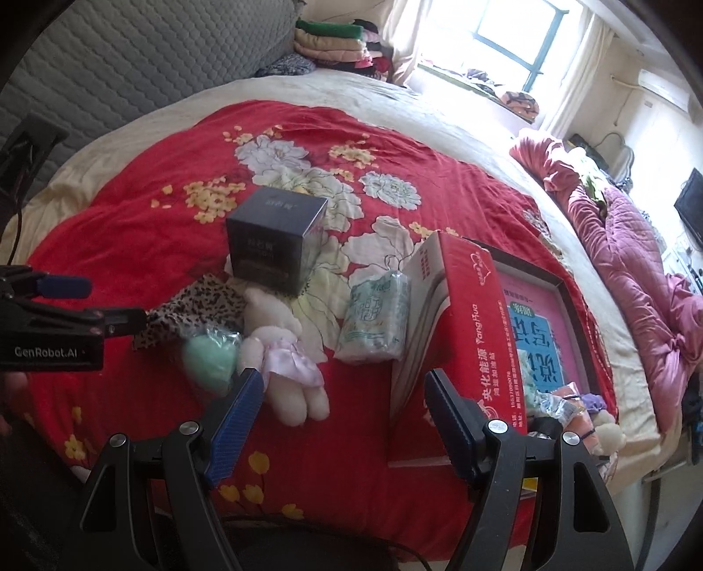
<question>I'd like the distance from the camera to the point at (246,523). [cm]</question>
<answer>14.8cm</answer>
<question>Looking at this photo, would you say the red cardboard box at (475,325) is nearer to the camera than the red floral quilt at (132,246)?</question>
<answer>yes</answer>
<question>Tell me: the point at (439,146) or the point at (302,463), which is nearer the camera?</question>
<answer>the point at (302,463)</answer>
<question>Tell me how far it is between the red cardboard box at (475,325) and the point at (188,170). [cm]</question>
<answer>41.4cm</answer>
